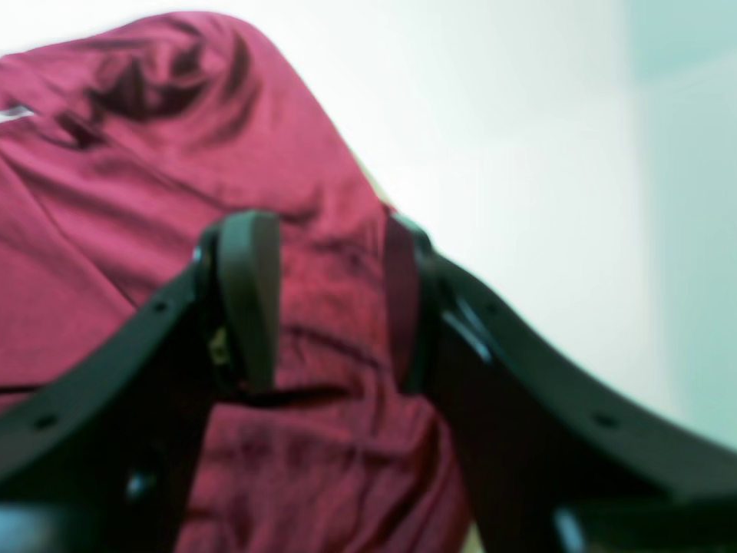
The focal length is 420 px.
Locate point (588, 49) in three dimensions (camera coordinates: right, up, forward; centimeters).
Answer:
(10.2, 10.6, 20.7)

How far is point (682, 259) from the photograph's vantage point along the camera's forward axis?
15.7cm

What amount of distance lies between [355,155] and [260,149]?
2.29 inches

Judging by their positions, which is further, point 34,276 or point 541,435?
point 34,276

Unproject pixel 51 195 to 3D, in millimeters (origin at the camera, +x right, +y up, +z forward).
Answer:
(-209, 53, 258)

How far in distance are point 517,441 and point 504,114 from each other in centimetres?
17.4

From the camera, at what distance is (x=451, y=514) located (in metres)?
0.137

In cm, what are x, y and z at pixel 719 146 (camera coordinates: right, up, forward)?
(13.3, 5.0, 17.1)

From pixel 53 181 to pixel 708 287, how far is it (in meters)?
0.349

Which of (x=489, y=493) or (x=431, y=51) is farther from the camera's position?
(x=431, y=51)

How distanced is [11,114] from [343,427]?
0.375m

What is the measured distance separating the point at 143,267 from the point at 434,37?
0.203 meters

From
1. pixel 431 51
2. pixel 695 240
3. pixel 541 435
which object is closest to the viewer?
pixel 541 435

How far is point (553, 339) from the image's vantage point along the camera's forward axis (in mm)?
155

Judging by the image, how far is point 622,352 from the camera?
149 mm

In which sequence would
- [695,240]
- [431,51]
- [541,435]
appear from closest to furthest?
[541,435] → [695,240] → [431,51]

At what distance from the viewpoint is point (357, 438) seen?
0.153 metres

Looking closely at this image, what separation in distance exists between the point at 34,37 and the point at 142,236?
334mm

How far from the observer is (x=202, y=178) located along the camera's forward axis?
0.230 m

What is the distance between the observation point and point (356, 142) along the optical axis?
218mm

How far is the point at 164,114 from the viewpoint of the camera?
26.4 centimetres

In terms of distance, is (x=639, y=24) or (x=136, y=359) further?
(x=639, y=24)

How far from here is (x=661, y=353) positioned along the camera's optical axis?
0.146 metres
